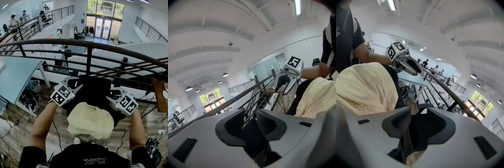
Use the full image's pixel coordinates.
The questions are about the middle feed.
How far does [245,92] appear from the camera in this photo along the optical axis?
3.595ft

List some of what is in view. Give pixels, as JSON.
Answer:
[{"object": "garment", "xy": [318, 98]}]

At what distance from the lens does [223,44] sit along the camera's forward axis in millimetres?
2312

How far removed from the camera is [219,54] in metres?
2.95

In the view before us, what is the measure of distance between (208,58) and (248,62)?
313.0 centimetres

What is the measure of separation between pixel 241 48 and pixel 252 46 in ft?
3.28

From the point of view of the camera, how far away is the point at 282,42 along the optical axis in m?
1.91

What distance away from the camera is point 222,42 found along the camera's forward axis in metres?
2.10

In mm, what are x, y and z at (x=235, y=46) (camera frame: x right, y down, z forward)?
(-1195, -2703, 2970)

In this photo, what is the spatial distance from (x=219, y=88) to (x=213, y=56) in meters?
5.23

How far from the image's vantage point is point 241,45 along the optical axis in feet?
10.12

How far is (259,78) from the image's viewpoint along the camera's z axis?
586.3cm

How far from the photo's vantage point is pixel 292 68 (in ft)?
0.64

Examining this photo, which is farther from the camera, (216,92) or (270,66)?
(216,92)

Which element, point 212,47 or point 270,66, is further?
point 270,66

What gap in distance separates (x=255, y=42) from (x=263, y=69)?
9.470 ft

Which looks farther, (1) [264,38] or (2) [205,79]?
(2) [205,79]

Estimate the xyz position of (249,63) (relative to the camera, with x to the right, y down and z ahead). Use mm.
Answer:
(-217, -1684, 3813)
